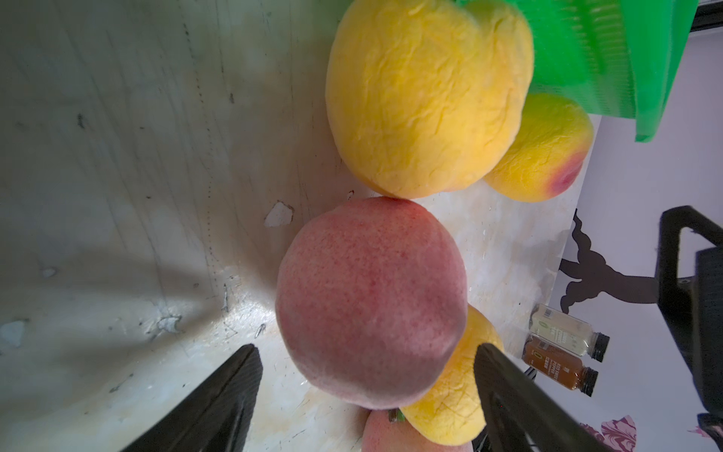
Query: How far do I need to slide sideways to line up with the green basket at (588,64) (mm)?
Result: Right by 125 mm
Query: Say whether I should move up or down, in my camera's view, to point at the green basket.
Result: Up
